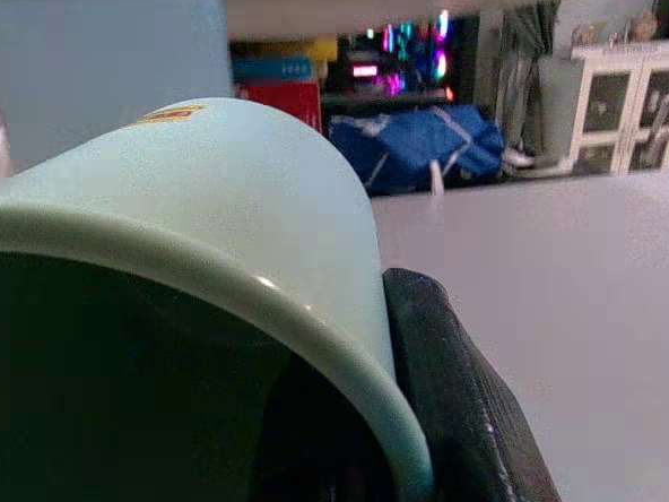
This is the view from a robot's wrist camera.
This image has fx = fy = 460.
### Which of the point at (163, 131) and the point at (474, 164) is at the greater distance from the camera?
point at (474, 164)

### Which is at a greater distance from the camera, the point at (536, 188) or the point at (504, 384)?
point at (536, 188)

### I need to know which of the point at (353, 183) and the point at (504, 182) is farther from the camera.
point at (504, 182)

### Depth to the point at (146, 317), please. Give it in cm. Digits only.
11.8

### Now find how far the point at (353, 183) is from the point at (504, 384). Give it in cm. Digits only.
5.6

